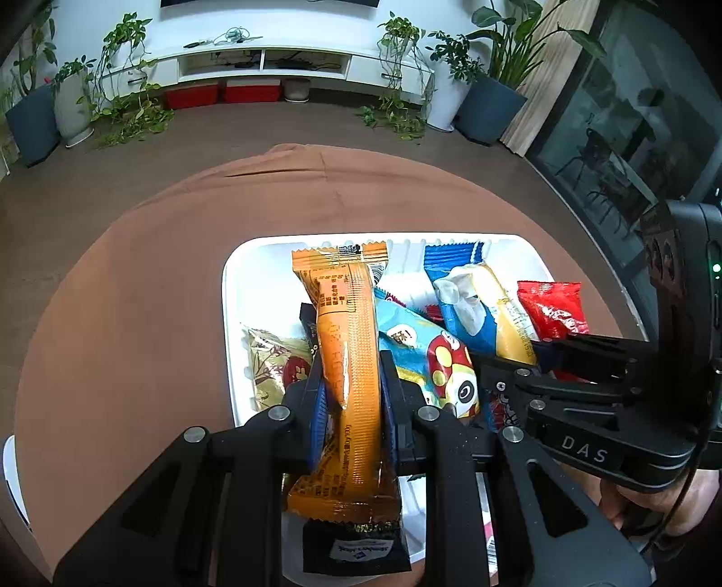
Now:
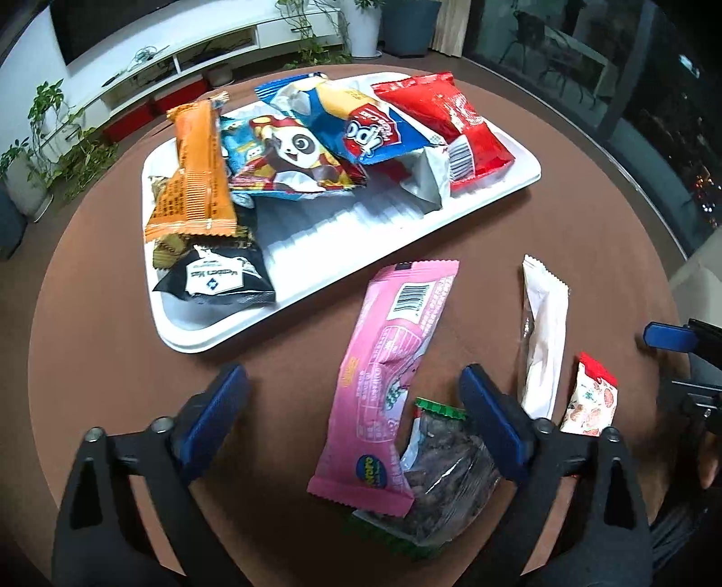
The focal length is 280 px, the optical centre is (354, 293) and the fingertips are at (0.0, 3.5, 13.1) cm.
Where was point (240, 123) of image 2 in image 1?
[413, 342]
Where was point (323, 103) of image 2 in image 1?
[498, 342]
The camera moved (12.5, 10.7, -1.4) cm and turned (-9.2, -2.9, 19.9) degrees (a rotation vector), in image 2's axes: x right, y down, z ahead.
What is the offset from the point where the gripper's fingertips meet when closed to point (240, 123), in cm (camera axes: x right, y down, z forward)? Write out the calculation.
In image 1: (413, 342)
Lens distortion: too large to triangulate
Depth by eye: about 15.6 cm
Right of the camera: about -7.8 cm
Down from the camera: about -11.7 cm
Offset = (right, down, depth) - fingertips = (-7.8, -11.7, 15.6) - (0.0, 3.5, 13.1) = (-7.8, -15.2, 2.5) cm
Between the fingers? no
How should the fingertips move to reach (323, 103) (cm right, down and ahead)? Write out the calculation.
In image 1: (498, 342)
Lens distortion: too large to triangulate
Depth by eye: about 16.6 cm
Right of the camera: about -2.2 cm
Down from the camera: about -13.6 cm
Offset = (right, down, depth) - fingertips = (-2.2, -13.6, 16.6) - (0.0, 3.5, 13.1) = (-2.2, -17.1, 3.5) cm
Between the fingers? no
